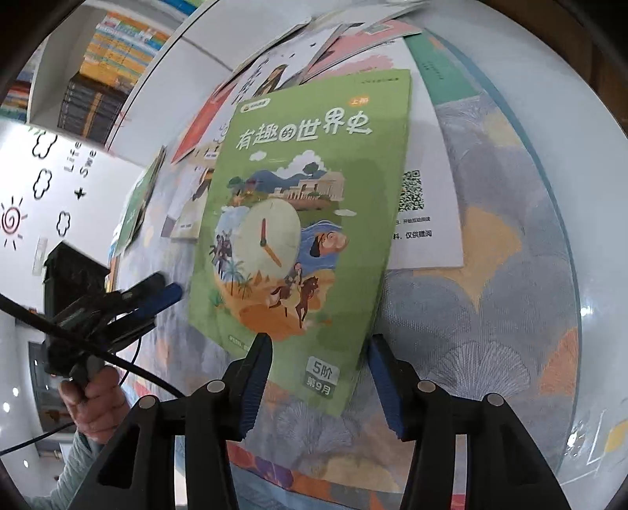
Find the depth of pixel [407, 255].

roughly 4.4 inches

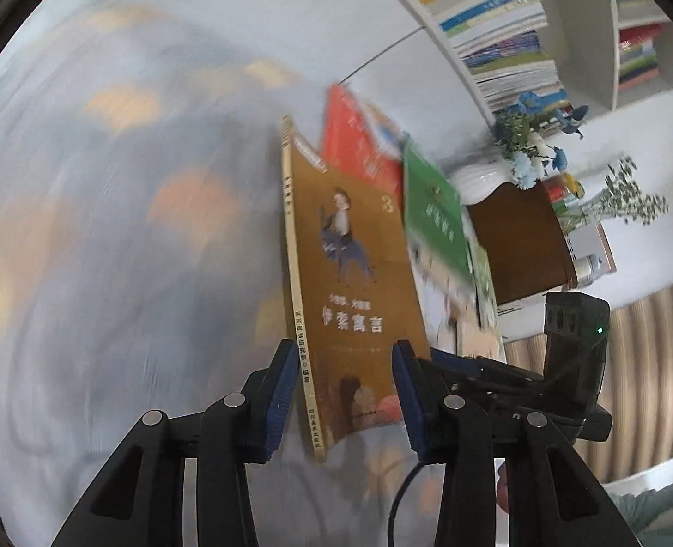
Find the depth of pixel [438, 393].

roughly 3.1 inches

